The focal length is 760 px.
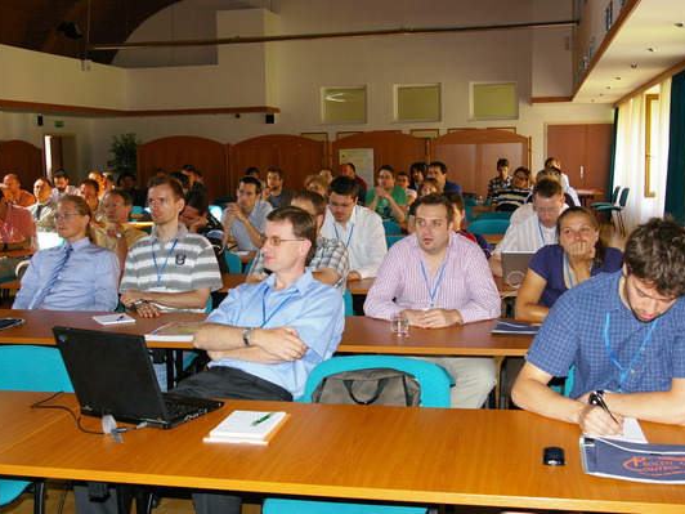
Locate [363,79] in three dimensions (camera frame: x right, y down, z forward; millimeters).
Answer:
(493, -4129, 17613)

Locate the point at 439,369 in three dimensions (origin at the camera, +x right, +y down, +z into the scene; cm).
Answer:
(36, 42, 283)

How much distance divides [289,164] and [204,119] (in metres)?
2.50

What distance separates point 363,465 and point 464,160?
15.2 meters

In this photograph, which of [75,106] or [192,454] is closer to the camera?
[192,454]

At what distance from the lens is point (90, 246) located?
4.63 metres

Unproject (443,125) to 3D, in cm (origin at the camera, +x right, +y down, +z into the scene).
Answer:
(231, -300, 1734)

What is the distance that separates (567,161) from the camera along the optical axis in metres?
17.1

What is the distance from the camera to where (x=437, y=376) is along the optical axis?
9.20ft

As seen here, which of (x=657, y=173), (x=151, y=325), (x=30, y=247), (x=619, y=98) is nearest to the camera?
(x=151, y=325)

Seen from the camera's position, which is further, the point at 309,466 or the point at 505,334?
the point at 505,334

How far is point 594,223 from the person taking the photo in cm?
399

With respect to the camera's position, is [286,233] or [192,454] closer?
[192,454]

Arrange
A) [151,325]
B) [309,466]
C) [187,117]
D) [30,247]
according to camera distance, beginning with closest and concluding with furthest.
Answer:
[309,466]
[151,325]
[30,247]
[187,117]

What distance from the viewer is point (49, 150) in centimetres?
1798

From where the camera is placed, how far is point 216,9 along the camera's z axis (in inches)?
724

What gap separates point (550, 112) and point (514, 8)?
2441 mm

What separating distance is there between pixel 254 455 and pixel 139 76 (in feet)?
55.8

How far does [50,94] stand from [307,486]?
47.8 ft

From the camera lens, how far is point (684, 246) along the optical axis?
7.26 feet

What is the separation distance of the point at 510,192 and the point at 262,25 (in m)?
8.93

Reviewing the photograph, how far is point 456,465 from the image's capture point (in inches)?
82.8

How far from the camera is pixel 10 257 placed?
7774mm
